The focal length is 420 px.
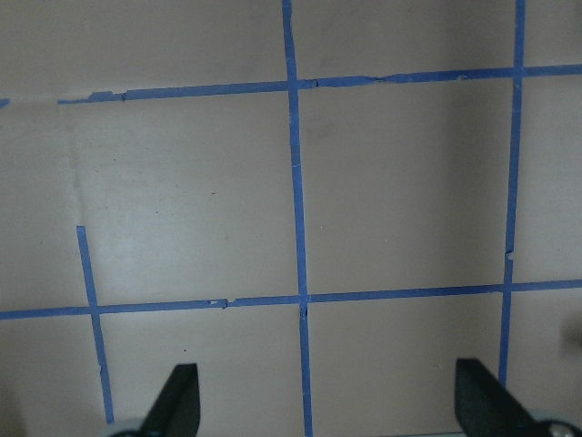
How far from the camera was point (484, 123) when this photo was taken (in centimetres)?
45.7

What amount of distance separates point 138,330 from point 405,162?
0.367 meters

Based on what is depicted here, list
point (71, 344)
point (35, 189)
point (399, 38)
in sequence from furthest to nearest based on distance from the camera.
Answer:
1. point (71, 344)
2. point (35, 189)
3. point (399, 38)

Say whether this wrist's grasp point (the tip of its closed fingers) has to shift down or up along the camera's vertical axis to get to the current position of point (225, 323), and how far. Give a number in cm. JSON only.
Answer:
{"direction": "down", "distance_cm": 6.8}

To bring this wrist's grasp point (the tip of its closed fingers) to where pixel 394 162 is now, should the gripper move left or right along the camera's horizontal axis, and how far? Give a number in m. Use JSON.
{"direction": "right", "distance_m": 0.100}

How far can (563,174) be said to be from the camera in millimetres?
468

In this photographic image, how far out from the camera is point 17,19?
0.433 metres

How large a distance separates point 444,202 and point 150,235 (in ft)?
1.095

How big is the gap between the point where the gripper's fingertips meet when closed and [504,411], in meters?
0.066

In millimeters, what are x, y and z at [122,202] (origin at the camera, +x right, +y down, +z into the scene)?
(-191, -18, 473)

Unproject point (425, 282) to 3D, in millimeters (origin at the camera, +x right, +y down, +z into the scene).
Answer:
(154, 75, 494)

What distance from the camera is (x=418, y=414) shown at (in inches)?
20.93

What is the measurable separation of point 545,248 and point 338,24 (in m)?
0.343

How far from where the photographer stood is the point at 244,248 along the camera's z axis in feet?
1.591

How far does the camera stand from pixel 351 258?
0.488 m

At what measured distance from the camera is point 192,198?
473mm

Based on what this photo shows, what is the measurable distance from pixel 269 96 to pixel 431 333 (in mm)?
334

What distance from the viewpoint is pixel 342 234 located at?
1.581 ft

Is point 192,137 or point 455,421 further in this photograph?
point 455,421

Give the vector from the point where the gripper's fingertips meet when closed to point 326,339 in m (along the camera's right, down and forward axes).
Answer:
(0.028, 0.087, 0.349)

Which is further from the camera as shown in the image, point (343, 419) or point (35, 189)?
point (343, 419)

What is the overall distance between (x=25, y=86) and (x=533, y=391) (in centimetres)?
68.9

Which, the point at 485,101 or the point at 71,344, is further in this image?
the point at 71,344

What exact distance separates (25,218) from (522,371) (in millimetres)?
616

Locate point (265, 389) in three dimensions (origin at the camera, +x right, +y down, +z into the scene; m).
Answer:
(-0.033, 0.211, 0.523)

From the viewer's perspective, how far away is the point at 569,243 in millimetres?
485

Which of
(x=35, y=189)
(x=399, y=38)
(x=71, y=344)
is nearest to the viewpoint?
(x=399, y=38)
